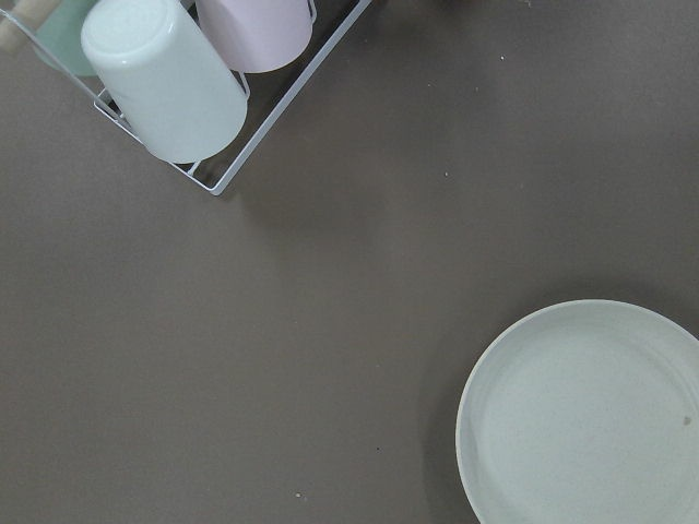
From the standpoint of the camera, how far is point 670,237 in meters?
0.39

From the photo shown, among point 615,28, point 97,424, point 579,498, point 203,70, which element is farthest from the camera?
point 615,28

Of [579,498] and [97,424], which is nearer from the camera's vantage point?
[579,498]

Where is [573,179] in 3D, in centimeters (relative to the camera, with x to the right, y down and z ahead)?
(17.8, -6.8, 40.4)

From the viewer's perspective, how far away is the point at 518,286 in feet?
1.29

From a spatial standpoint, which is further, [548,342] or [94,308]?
[94,308]

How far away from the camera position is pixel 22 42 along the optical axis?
0.26 m

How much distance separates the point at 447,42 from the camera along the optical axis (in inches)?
16.92

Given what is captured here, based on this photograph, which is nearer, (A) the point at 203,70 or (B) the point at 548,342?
(A) the point at 203,70

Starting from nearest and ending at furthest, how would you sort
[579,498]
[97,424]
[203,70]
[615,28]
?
[203,70], [579,498], [97,424], [615,28]

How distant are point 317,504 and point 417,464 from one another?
8.0cm

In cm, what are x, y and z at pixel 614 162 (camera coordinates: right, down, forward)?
(21.1, -8.2, 40.4)

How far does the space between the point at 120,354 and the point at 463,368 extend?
0.882 feet

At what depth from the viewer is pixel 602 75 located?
417 mm

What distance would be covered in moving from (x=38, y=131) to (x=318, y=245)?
265mm

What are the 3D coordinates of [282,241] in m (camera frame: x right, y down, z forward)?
(-0.055, -0.019, 0.410)

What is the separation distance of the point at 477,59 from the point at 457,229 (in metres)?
0.15

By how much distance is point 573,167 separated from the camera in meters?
0.41

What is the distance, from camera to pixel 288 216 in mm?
413

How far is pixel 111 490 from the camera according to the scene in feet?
1.27

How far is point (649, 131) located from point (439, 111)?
0.17 meters

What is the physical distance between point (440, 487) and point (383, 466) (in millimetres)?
44

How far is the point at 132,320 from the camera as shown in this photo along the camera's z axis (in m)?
0.41
